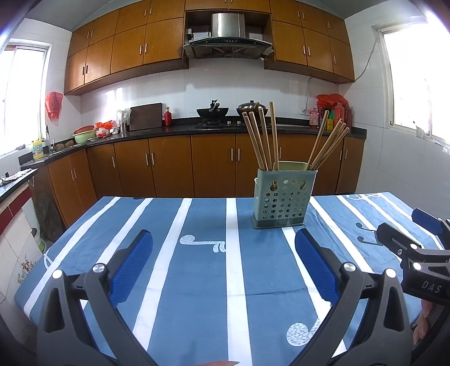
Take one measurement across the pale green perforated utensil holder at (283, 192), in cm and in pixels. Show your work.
Actual span ≈ 15.3 cm
Edge pixels: (282, 227), (286, 161)
Span in the image = √((286 − 282)² + (227 − 161)²) = 66 px
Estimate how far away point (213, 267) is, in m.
0.281
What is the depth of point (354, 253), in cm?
27.0
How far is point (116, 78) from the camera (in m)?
1.448
